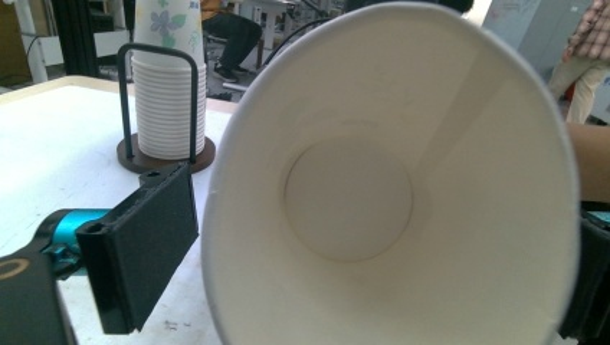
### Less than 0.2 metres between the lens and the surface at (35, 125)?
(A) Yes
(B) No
B

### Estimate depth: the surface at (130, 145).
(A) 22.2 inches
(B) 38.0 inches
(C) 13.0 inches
C

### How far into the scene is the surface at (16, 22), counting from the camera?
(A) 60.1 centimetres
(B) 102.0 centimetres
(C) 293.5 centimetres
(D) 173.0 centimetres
D

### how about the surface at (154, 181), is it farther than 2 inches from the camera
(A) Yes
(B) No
A

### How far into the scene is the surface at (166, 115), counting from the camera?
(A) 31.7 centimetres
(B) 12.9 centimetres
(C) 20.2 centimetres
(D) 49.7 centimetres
A

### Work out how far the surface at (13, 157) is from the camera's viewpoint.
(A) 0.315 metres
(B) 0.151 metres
A

